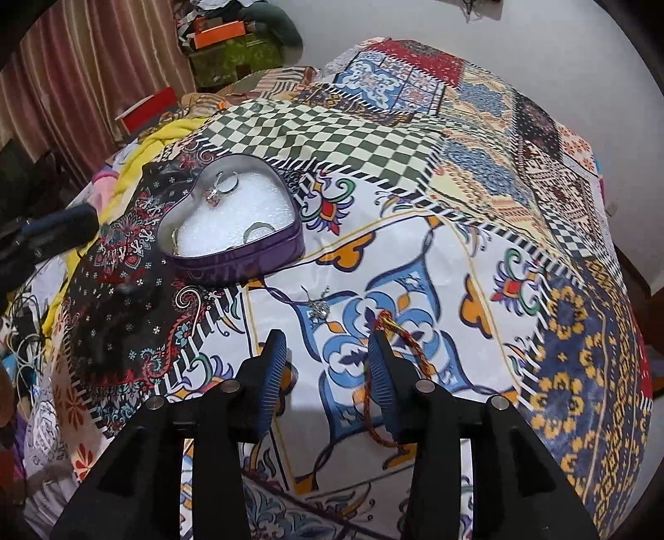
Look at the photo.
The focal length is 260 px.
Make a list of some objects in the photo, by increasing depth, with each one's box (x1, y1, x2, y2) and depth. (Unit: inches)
1. purple heart-shaped box: [156, 154, 304, 287]; 6.0 in
2. yellow cloth: [42, 118, 208, 337]; 13.7 in
3. red box: [115, 87, 178, 134]; 27.7 in

